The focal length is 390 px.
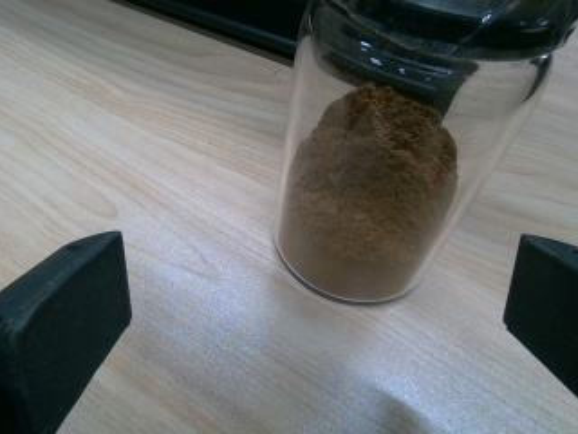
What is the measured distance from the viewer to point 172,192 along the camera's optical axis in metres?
0.231

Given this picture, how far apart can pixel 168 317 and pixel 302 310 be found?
0.062 meters

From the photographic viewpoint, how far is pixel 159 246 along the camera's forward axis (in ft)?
0.669

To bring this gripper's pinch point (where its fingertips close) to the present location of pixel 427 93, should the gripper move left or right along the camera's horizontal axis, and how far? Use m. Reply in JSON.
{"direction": "right", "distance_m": 0.032}

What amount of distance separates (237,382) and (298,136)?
0.103m

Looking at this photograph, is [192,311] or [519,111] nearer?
[519,111]

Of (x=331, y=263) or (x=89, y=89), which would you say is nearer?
(x=331, y=263)

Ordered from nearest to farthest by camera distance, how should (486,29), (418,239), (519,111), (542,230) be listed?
(486,29) < (519,111) < (418,239) < (542,230)

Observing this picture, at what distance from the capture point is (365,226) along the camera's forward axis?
0.155 meters

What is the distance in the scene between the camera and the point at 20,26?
345 millimetres

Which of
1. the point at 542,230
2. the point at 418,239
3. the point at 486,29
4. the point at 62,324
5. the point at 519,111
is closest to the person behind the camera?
the point at 62,324

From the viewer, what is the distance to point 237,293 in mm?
191

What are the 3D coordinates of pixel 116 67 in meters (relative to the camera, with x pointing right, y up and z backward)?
(-0.141, 0.122, -0.316)

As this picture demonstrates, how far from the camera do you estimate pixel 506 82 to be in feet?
0.346

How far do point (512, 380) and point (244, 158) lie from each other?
19.0 centimetres

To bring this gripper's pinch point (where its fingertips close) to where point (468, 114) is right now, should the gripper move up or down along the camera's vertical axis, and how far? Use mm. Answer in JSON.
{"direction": "up", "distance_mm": 36}

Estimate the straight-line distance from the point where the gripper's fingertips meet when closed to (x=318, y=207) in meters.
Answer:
0.049

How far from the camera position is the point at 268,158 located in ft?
0.859

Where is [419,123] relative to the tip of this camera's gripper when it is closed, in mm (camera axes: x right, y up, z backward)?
(32, 34, -5)

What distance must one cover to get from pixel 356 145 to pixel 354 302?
0.302 ft

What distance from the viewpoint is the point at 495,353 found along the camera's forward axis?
7.29 inches

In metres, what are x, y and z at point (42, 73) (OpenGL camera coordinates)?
(-0.193, 0.112, -0.300)

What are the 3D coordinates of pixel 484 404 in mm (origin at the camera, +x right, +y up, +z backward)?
(84, -80, -169)

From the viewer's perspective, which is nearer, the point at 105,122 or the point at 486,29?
the point at 486,29

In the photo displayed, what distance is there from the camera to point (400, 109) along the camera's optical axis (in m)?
0.116

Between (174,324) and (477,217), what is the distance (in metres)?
0.190

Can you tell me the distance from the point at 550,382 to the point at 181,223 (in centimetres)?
19.5
